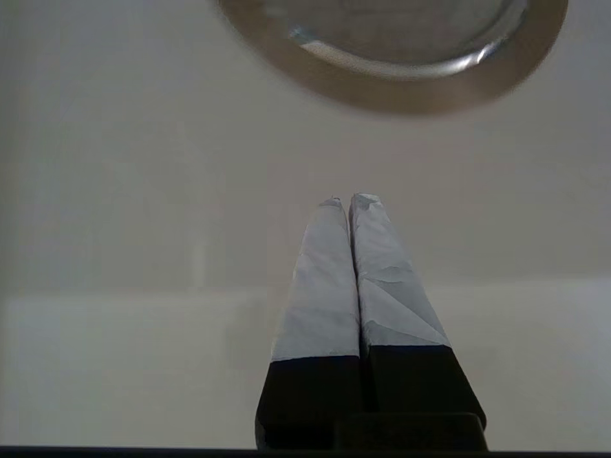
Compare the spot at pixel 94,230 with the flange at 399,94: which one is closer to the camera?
Comparing the spot at pixel 94,230 and the flange at 399,94, the smaller distance from the camera belongs to the spot at pixel 94,230.
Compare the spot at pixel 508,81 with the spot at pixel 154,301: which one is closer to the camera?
Comparing the spot at pixel 508,81 and the spot at pixel 154,301, the smaller distance from the camera belongs to the spot at pixel 154,301.
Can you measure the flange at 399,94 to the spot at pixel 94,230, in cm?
The segment joining the flange at 399,94 and the spot at pixel 94,230 has a length of 23.0 cm.
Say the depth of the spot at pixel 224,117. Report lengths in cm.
Measured from the camera, the spot at pixel 224,117 is 29.1 cm away.
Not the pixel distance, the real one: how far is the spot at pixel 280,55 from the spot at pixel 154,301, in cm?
As the crow flies, the spot at pixel 280,55 to the spot at pixel 154,301 is 19.3 cm.
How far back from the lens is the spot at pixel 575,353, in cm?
The spot at pixel 575,353 is at a depth of 28.1 cm.
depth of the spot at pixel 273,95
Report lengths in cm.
Measured from the camera, the spot at pixel 273,95 is 30.0 cm away.
